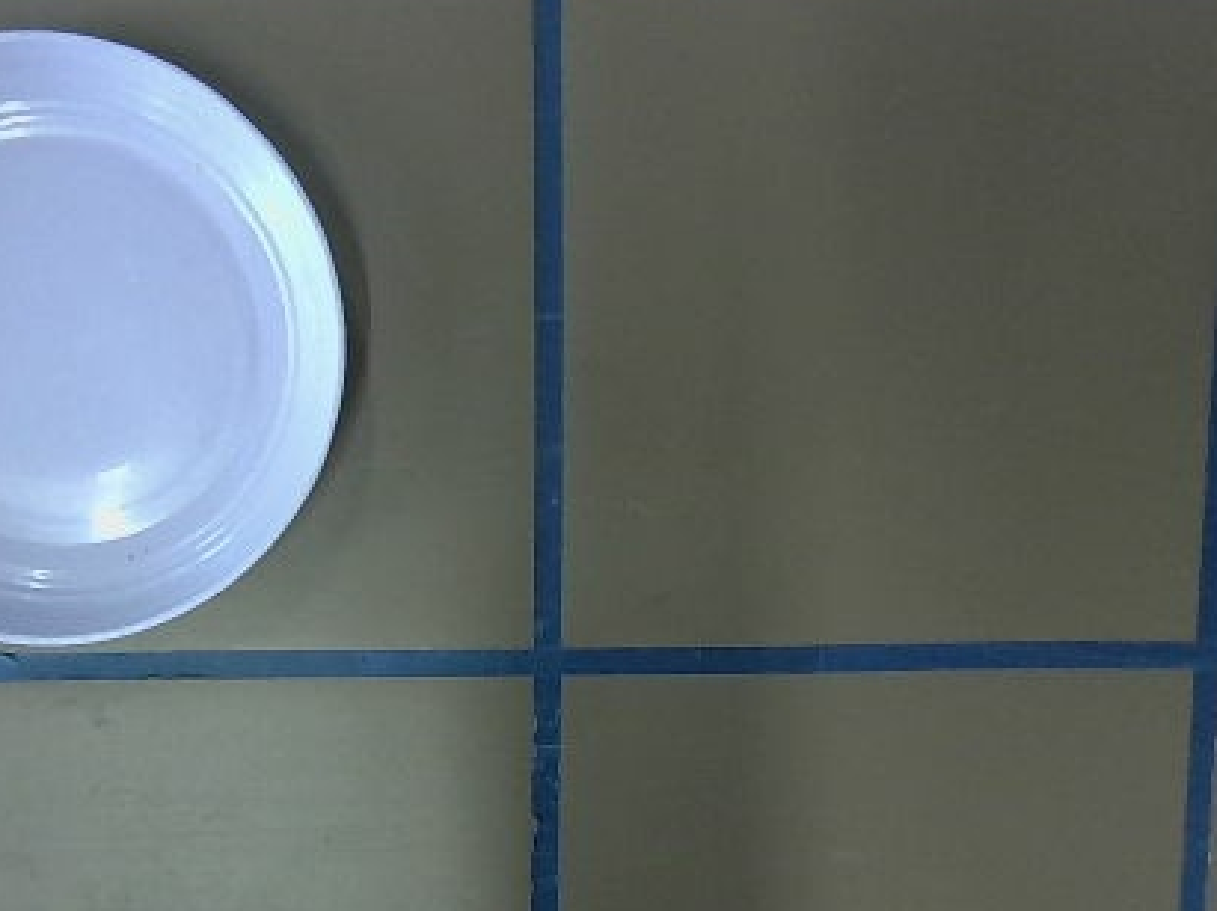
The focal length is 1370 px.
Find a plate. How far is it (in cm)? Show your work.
Pixel: (37, 313)
Opposite edges: (37, 31), (37, 642)
Size in pixels = 642 - 31 = 611 px
Physical size ≈ 19.9 cm
Depth = focal length · physical size / size in pixels = 1370 · 19.9 / 611 = 44.6 cm
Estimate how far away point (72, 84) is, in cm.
45.0
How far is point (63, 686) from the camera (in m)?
0.48
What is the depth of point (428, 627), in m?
0.49
